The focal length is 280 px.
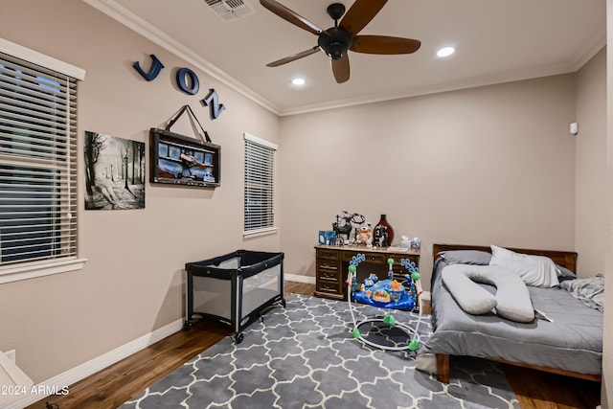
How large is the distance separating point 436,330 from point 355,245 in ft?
6.51

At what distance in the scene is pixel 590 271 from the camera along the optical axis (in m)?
2.90

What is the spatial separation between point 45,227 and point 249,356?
177 centimetres

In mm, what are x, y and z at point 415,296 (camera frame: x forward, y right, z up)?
(2707, 1050, -888)

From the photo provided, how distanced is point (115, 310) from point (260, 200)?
243 centimetres

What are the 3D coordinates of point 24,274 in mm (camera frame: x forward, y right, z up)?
(1781, -1793, -445)

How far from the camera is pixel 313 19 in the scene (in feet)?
7.98

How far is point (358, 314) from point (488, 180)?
2345 millimetres

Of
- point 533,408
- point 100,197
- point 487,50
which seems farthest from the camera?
point 487,50

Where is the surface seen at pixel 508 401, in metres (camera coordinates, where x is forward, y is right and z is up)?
(1.85, 1.33, -1.30)

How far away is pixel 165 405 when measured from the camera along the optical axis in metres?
1.79

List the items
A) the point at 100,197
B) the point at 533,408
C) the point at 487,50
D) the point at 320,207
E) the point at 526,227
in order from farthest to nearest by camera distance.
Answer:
the point at 320,207 → the point at 526,227 → the point at 487,50 → the point at 100,197 → the point at 533,408

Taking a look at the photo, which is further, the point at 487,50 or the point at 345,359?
the point at 487,50

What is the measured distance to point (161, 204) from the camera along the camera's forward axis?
8.86 ft

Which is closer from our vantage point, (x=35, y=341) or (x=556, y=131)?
(x=35, y=341)

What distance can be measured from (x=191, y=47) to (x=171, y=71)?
0.32 meters

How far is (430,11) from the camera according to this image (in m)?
2.30

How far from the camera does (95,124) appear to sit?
2154 mm

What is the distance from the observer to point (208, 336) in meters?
2.74

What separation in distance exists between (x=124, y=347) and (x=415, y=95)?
4.37 meters

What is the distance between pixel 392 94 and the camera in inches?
157

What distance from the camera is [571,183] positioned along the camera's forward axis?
324cm

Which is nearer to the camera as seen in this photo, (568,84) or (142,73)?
(142,73)
